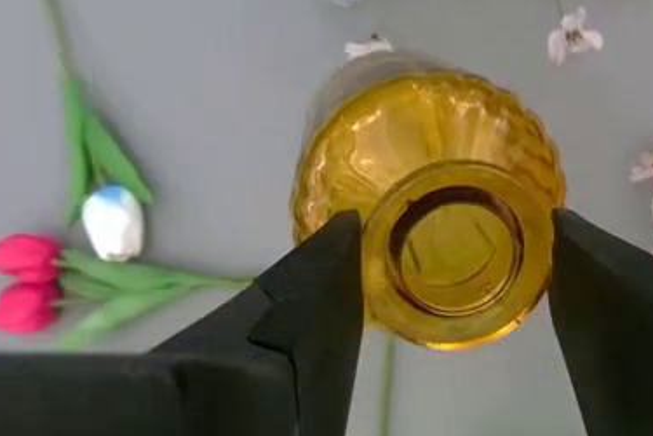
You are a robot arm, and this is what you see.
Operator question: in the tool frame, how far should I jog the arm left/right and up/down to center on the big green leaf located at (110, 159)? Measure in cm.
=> left 20.6cm, down 7.9cm
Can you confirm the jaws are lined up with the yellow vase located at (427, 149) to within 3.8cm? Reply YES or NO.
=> YES
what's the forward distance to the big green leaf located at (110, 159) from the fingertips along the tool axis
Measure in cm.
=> 25.2cm
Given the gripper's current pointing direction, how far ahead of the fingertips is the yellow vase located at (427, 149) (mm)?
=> 6mm
